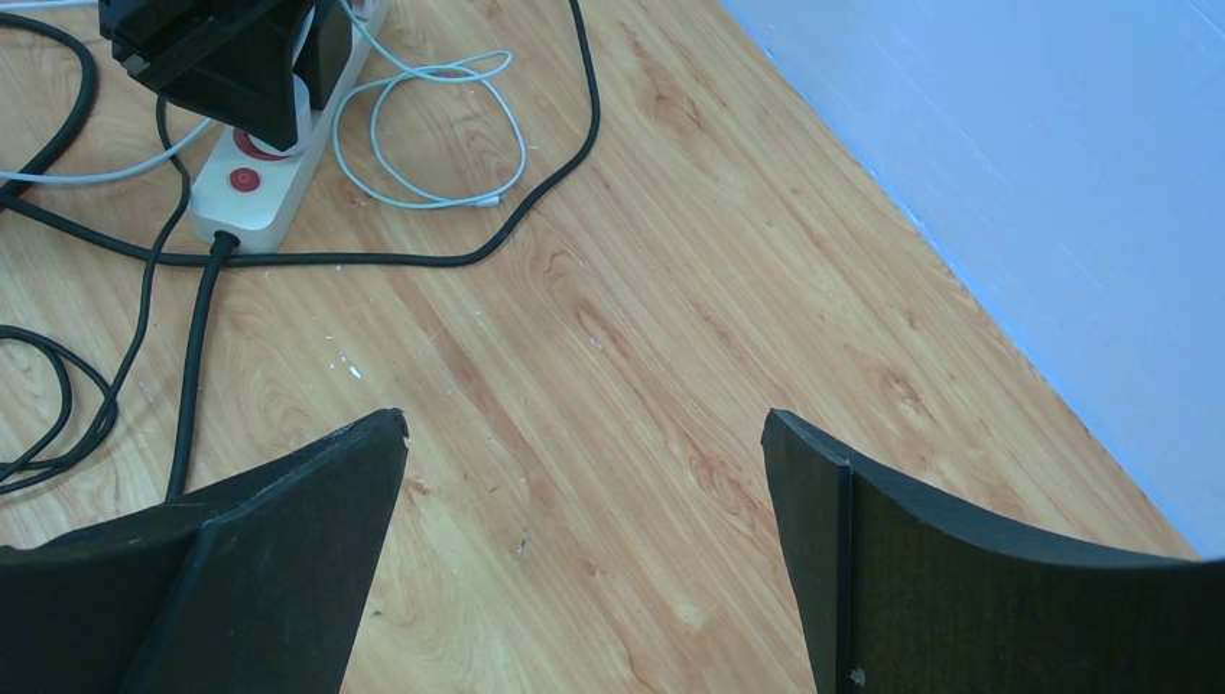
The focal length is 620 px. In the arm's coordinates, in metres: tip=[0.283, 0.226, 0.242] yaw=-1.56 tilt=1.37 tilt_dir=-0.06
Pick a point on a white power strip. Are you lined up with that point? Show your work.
White power strip: pixel (249, 188)
Spot straight below the gripper: (453, 563)
Error right in the image ≈ -0.144 m
Error up in the image ≈ 0.191 m
Image right, in the arm's axes = (cos(yaw), sin(yaw)) = (cos(-1.56), sin(-1.56)) = (0.011, -1.000)
Image up, in the arm's axes = (-sin(yaw), cos(yaw)) = (1.000, 0.011)
Move = error right × image right + error up × image up = -0.144 × (0.011, -1.000) + 0.191 × (1.000, 0.011) = (0.189, 0.146) m
Target = tip + move = (0.283, 0.226) + (0.189, 0.146) = (0.472, 0.372) m
Distance to move = √(0.189² + 0.146²) = 0.239 m
Lined up (within 0.02 m)? 0.239 ≥ 0.02, so no
